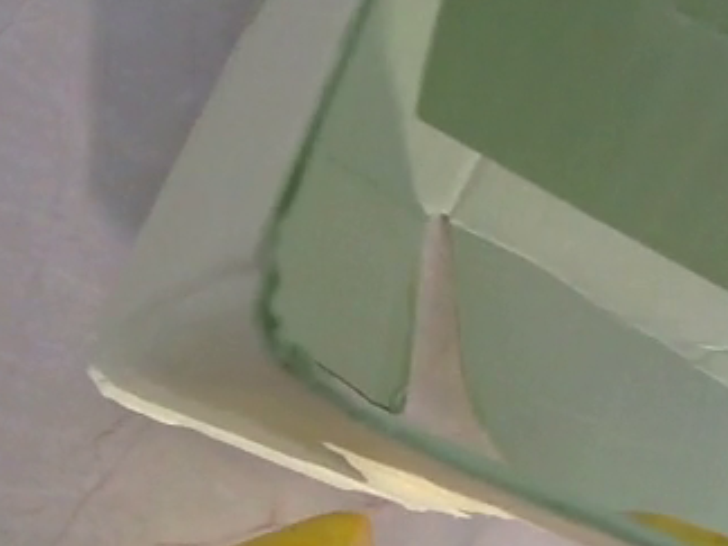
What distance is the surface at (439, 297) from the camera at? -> 14.3 cm.
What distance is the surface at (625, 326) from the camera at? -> 15.0 cm.
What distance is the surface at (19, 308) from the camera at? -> 12.9 cm.
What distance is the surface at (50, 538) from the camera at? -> 12.7 cm.
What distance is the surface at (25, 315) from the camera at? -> 12.9 cm.
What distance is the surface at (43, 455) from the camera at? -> 12.8 cm.
